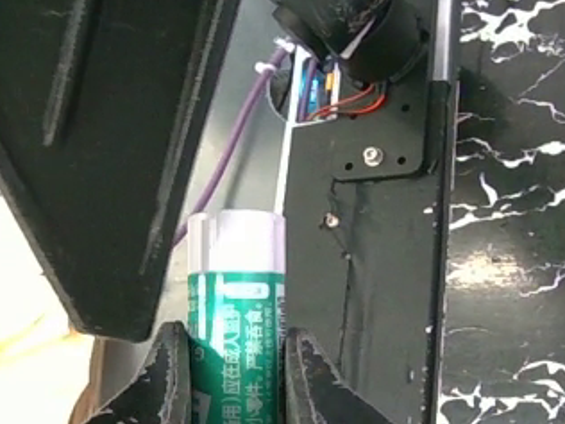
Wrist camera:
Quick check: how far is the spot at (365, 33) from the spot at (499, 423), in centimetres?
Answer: About 25.3 cm.
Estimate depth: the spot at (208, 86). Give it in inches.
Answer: About 4.8 in.
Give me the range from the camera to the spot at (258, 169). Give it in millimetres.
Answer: About 563 mm.
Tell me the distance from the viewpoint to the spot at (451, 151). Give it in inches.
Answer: About 19.1 in.
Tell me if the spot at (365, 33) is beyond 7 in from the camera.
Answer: Yes.
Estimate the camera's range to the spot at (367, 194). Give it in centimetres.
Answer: About 50.2 cm.
